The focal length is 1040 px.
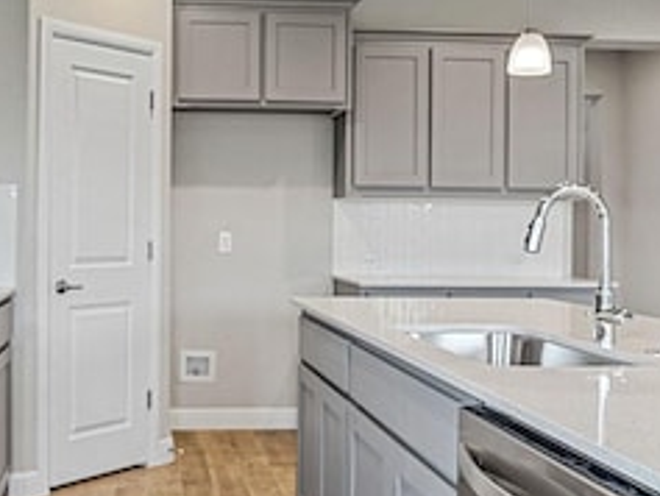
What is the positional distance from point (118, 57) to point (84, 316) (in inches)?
47.1

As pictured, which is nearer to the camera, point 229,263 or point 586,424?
point 586,424

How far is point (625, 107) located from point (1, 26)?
512 centimetres

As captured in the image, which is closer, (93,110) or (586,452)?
(586,452)

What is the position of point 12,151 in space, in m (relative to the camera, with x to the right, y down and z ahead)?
(-1.34, -0.41, 4.24)

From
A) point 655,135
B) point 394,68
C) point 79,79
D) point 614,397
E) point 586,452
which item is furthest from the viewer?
point 655,135

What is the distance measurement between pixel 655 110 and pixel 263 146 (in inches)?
123

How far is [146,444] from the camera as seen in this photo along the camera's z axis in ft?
16.0

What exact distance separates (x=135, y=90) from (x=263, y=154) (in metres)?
1.32

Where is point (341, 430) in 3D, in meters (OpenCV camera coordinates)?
(0.03, 0.53, 3.03)

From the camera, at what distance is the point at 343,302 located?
3676mm

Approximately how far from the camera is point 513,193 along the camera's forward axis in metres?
5.98

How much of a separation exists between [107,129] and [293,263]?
68.4 inches

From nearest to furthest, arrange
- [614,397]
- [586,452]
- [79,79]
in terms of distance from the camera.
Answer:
[586,452]
[614,397]
[79,79]

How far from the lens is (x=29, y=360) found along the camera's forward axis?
4.22 meters

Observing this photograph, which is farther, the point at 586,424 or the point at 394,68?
the point at 394,68

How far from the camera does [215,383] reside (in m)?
5.96

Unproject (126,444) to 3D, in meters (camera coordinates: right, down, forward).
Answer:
(-0.96, 0.92, 4.76)

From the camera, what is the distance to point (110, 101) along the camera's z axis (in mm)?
4636

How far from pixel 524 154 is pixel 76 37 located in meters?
2.66

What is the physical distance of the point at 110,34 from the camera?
15.1ft

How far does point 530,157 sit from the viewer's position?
5.96 meters

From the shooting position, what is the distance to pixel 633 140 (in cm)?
792
